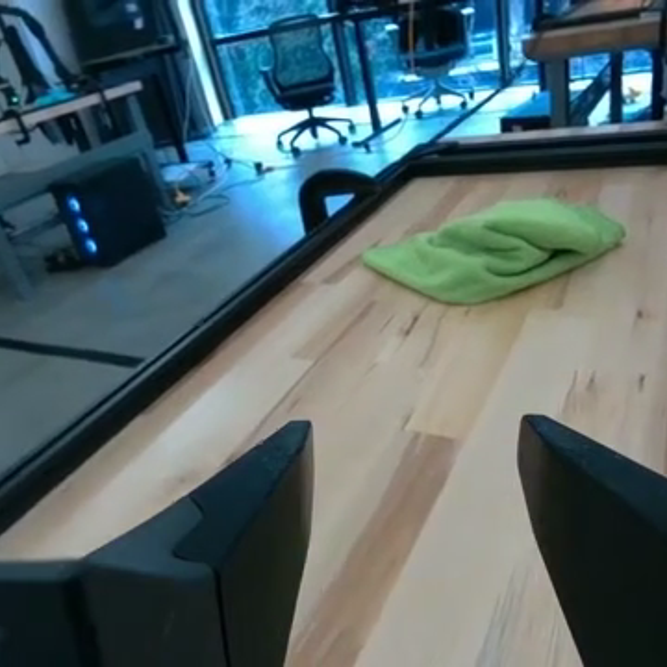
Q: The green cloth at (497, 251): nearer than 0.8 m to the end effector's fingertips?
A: yep
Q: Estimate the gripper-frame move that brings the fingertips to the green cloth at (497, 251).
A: 0.094 m right, then 0.037 m down, then 0.353 m forward
